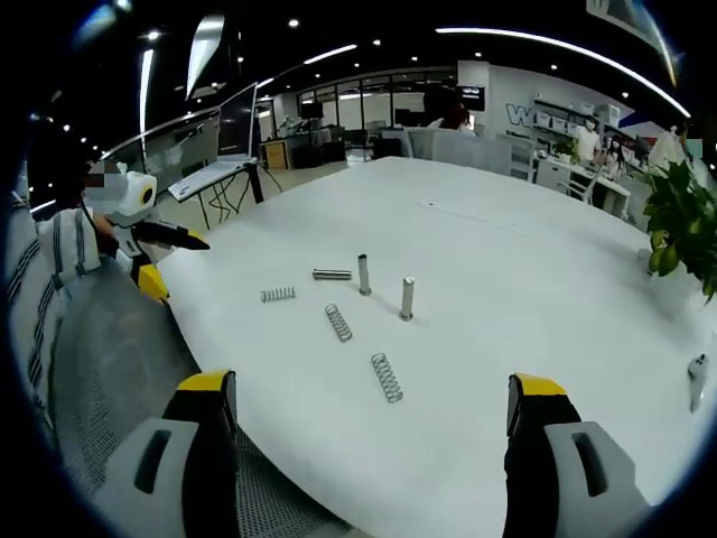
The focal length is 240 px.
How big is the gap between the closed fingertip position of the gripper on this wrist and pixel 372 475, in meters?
0.109

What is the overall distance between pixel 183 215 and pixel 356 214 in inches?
149.80

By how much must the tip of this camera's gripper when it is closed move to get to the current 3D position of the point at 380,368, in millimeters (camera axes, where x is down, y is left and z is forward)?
(36, -8, 104)

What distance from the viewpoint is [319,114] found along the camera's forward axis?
4.266 metres

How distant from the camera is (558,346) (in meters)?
0.220

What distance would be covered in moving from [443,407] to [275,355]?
0.191 metres

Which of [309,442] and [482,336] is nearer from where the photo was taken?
[309,442]

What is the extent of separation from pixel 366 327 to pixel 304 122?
5.544m

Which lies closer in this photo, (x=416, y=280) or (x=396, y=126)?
(x=416, y=280)

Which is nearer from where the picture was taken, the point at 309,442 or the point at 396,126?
the point at 309,442

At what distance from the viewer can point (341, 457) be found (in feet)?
0.519

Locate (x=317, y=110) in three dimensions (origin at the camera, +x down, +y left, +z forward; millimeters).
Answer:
(-3557, 1105, 4205)

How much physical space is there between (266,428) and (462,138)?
1.431 meters

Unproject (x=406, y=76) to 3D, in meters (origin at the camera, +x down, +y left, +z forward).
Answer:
(-4.630, -0.892, 4.107)

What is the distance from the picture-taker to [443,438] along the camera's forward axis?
0.543ft

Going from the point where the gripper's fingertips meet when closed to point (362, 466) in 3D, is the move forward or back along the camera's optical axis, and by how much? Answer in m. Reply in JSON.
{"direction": "forward", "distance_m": 0.026}

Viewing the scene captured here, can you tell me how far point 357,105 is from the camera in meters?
4.775

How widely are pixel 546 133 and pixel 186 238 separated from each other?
6605 mm

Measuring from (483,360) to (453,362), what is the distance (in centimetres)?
3.6

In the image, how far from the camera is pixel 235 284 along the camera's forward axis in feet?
1.179

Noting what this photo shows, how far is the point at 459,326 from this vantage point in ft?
0.886

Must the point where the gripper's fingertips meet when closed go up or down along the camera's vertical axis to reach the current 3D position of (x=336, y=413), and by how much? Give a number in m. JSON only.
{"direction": "down", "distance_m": 0.070}

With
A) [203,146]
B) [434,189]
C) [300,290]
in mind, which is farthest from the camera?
[203,146]

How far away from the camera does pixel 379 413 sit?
0.193m

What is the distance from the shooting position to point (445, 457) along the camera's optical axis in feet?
0.494

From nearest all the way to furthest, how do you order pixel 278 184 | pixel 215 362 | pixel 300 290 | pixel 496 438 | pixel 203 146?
1. pixel 496 438
2. pixel 215 362
3. pixel 300 290
4. pixel 278 184
5. pixel 203 146

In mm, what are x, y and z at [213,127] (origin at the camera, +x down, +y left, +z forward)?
(-3570, 3783, 4037)
